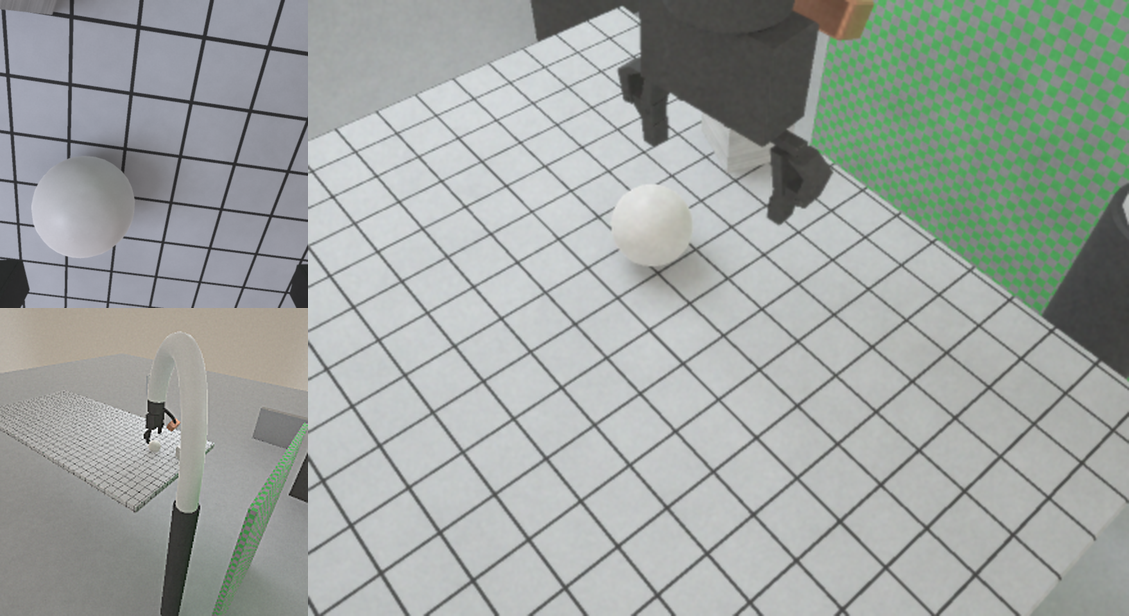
Q1. how far the ball at (83, 206) from point (24, 173)
A1. about 7.5 cm

Q2. Straight-line distance, point (158, 258) to point (64, 63)?
A2. about 15.2 cm

Q3. Does the ball at (83, 206) or point (185, 60) sit farther from the camera?
A3. point (185, 60)

